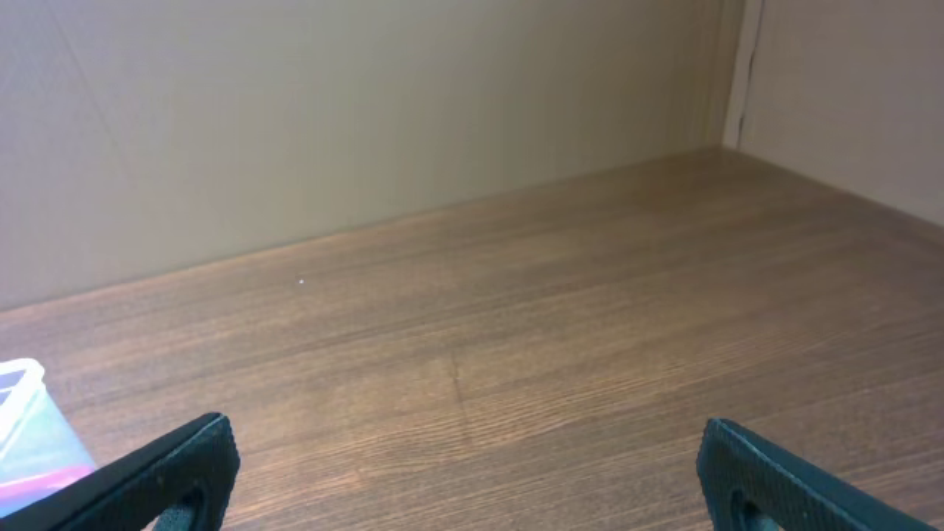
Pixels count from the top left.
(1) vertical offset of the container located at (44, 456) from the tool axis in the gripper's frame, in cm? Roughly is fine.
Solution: Down by 15 centimetres.
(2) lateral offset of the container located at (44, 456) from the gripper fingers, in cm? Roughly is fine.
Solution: Left by 25 centimetres.
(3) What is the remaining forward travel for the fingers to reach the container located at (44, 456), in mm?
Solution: 134 millimetres.
